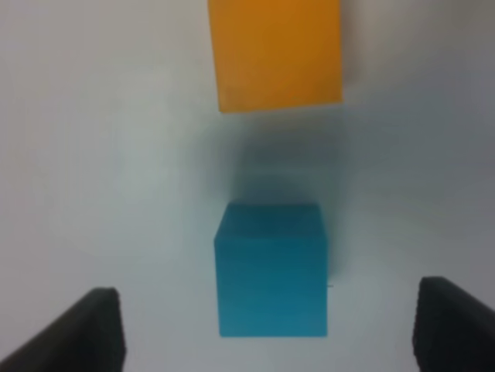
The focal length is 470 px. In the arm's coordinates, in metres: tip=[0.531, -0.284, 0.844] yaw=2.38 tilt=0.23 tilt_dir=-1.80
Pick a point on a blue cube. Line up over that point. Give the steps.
Blue cube: at (271, 268)
Where the gripper would land: (267, 242)
Gap right in the picture: about 0.001 m
Gap up in the picture: about -0.010 m
Picture right, in the arm's axes = (cos(yaw), sin(yaw)) = (cos(2.38), sin(2.38)) = (-0.724, 0.690)
Picture up, in the arm's axes = (-sin(yaw), cos(yaw)) = (-0.690, -0.724)
Move = gap right * picture right + gap up * picture up = 0.001 * (-0.724, 0.690) + (-0.010) * (-0.690, -0.724) = (0.006, 0.008) m
New position = tip + move = (0.531, -0.284) + (0.006, 0.008) = (0.537, -0.276) m
Length of the move = sqrt(0.006^2 + 0.008^2) = 0.010 m
Lined up to begin with (within 0.02 m)? 0.010 < 0.02, so yes
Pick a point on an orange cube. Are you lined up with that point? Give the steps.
Orange cube: at (274, 51)
Where the gripper would land: (267, 242)
Gap right in the picture: about 0.001 m
Gap up in the picture: about 0.066 m
Picture right, in the arm's axes = (cos(yaw), sin(yaw)) = (cos(2.38), sin(2.38)) = (-0.724, 0.690)
Picture up, in the arm's axes = (-sin(yaw), cos(yaw)) = (-0.690, -0.724)
Move = gap right * picture right + gap up * picture up = 0.001 * (-0.724, 0.690) + 0.066 * (-0.690, -0.724) = (-0.046, -0.047) m
New position = tip + move = (0.531, -0.284) + (-0.046, -0.047) = (0.485, -0.331) m
Length of the move = sqrt((-0.046)^2 + (-0.047)^2) = 0.066 m
Lined up (within 0.02 m)? 0.066 >= 0.02, so no
